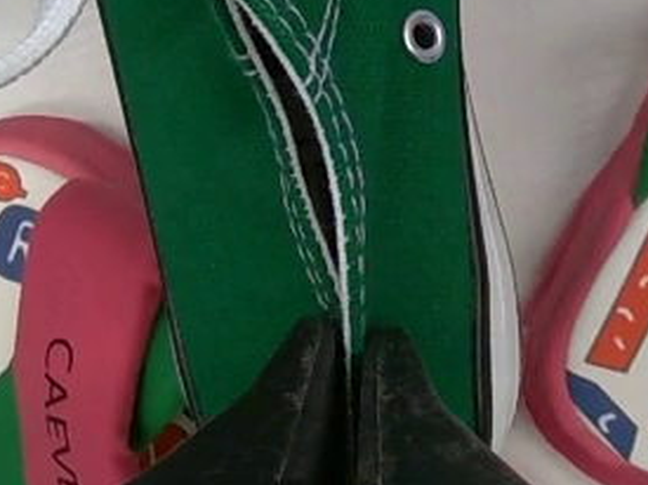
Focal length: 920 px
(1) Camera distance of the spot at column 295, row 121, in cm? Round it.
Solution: 13 cm
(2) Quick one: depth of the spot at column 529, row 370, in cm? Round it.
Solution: 25 cm
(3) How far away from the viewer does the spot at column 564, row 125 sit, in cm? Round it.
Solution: 28 cm
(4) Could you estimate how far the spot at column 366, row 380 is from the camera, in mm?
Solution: 114 mm
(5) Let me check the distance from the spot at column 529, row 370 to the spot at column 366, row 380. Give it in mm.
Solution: 150 mm
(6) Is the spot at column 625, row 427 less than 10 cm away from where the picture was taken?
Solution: no
